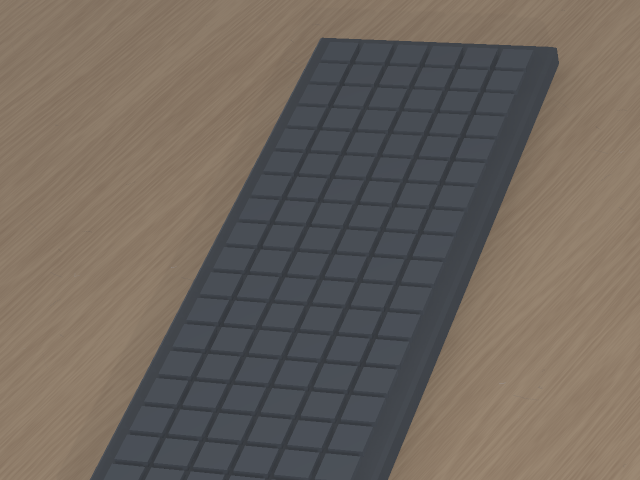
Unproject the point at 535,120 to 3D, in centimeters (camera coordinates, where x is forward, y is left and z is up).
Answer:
(140.1, -10.9, 6.0)

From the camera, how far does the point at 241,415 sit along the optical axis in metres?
1.242

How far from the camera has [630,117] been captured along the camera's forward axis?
1.394 metres

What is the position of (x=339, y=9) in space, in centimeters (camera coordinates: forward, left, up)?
(151.6, -1.1, 12.6)

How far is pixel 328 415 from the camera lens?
1.231m

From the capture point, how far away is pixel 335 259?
1.317 m

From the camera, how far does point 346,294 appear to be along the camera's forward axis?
4.251 ft

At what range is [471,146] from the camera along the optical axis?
1.369 meters

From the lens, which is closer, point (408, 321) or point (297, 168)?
point (408, 321)

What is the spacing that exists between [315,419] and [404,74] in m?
0.258

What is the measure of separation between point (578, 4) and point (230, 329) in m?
0.310

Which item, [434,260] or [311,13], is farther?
[311,13]

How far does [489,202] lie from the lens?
1.338 m

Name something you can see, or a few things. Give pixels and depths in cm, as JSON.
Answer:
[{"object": "keyboard", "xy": [337, 267], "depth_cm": 131.2}]

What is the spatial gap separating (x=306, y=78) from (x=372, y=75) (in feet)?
0.120

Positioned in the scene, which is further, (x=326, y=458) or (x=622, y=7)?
(x=622, y=7)

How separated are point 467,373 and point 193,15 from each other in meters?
0.357

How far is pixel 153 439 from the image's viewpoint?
1239mm
